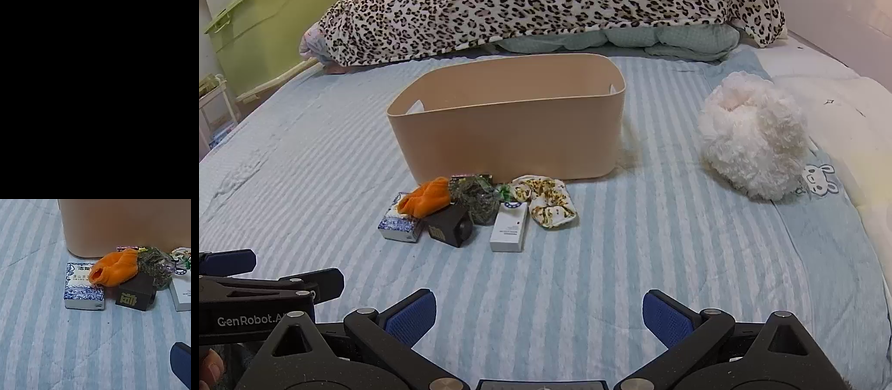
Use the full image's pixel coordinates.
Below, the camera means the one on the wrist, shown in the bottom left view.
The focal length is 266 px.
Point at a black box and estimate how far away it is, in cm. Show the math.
Location: (135, 295)
Opposite edges: (131, 308), (140, 272)
Size in pixels = √((140 - 131)² + (308 - 272)²) = 37 px
True size ≈ 4.4 cm
Depth = focal length · true size / size in pixels = 266 · 4.4 / 37 = 31.6 cm
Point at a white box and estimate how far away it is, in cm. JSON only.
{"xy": [185, 292], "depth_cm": 30.9}
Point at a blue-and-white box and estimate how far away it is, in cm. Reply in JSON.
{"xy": [84, 286], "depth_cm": 30.7}
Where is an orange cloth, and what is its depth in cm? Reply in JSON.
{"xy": [114, 267], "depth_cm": 29.5}
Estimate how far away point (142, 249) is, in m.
0.346
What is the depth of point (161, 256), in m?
0.316
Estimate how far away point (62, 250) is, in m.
0.389
